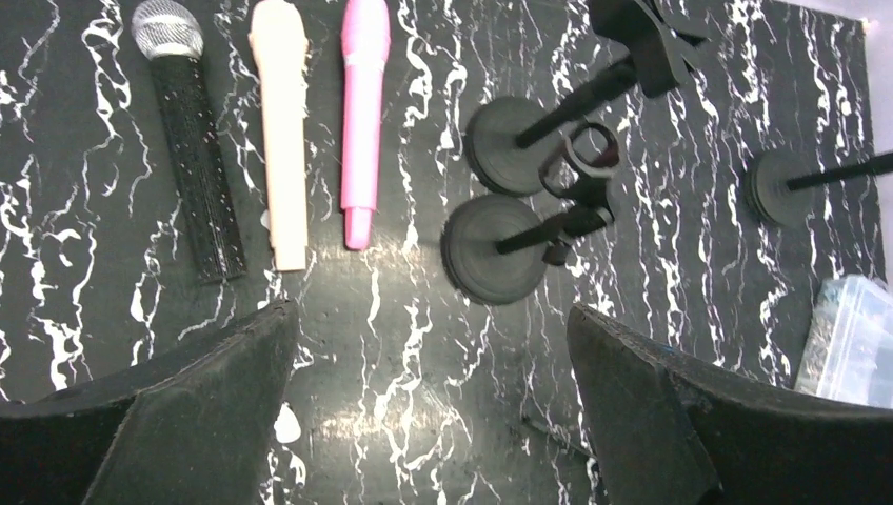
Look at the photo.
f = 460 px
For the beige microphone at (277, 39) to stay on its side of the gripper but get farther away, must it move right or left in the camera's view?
left
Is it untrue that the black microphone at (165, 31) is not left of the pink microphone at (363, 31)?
yes
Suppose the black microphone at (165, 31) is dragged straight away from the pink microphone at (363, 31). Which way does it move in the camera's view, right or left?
left
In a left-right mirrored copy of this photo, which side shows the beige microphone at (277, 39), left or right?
right
